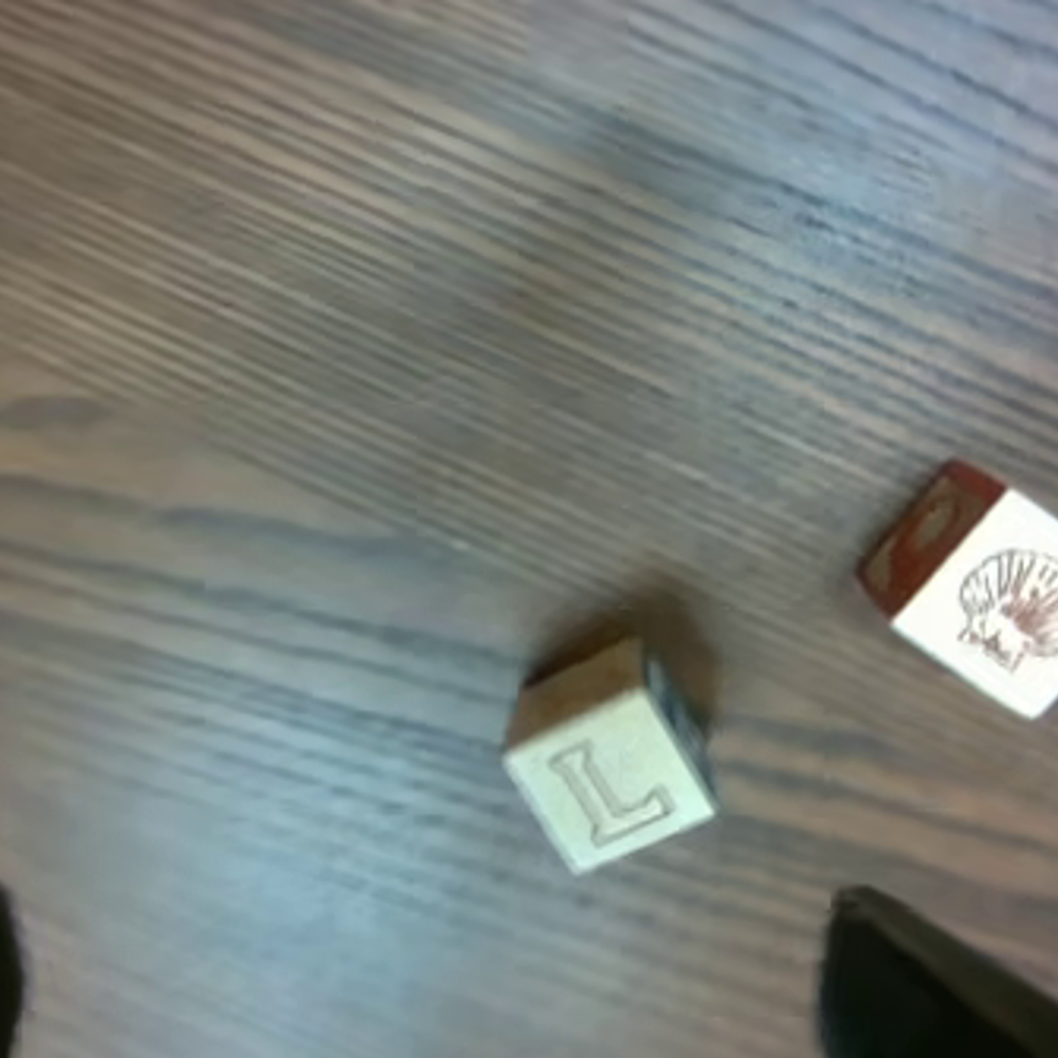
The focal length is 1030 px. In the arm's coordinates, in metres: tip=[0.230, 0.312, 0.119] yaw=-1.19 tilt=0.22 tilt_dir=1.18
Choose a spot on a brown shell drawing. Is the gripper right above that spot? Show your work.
Brown shell drawing: at (1018, 595)
Where the gripper would land: (515, 567)
Offset right in the image ≈ 0.085 m
Offset up in the image ≈ 0.009 m, after correcting for the viewing angle (in raw pixels, the point is below the landing spot)
Image right, in the arm's axes = (cos(yaw), sin(yaw)) = (cos(-1.19), sin(-1.19)) = (0.372, -0.928)
Image up, in the arm's axes = (-sin(yaw), cos(yaw)) = (0.928, 0.372)
Move = offset right × image right + offset up × image up = 0.085 × (0.372, -0.928) + 0.009 × (0.928, 0.372) = (0.040, -0.076) m
Goal = tip + move = (0.230, 0.312) + (0.040, -0.076) = (0.270, 0.236) m
Length of the move = √(0.040² + (-0.076)²) = 0.086 m
Lined up (within 0.02 m)? 0.086 ≥ 0.02, so no
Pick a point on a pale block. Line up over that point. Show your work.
Pale block: at (604, 737)
Where the gripper would land: (515, 567)
Offset right in the image ≈ 0.020 m
Offset up in the image ≈ -0.022 m
Image right, in the arm's axes = (cos(yaw), sin(yaw)) = (cos(-1.19), sin(-1.19)) = (0.372, -0.928)
Image up, in the arm's axes = (-sin(yaw), cos(yaw)) = (0.928, 0.372)
Move = offset right × image right + offset up × image up = 0.020 × (0.372, -0.928) + (-0.022) × (0.928, 0.372) = (-0.013, -0.027) m
Goal = tip + move = (0.230, 0.312) + (-0.013, -0.027) = (0.217, 0.285) m
Length of the move = √((-0.013)² + (-0.027)²) = 0.030 m
Lined up before moving (within 0.02 m)? 0.030 ≥ 0.02, so no
